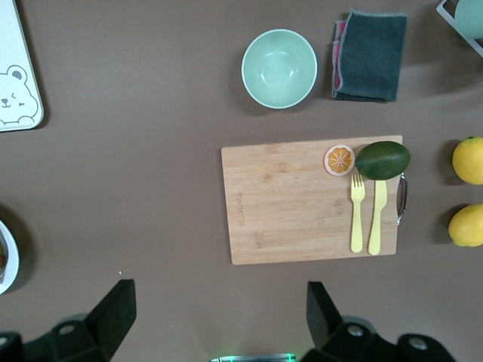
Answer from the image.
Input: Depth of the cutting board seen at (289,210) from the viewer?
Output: Around 0.562 metres
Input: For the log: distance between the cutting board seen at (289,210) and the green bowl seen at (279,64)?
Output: Around 0.266 metres
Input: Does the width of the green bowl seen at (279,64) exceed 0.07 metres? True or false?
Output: True
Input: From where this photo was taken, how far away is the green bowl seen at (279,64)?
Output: Around 0.496 metres
